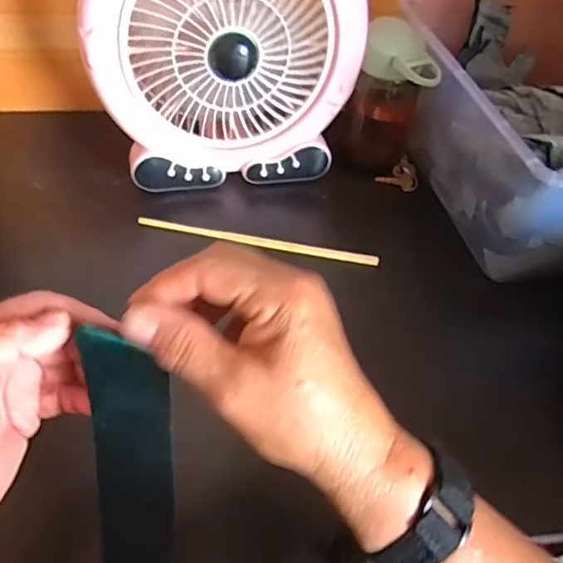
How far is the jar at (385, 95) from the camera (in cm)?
56.1
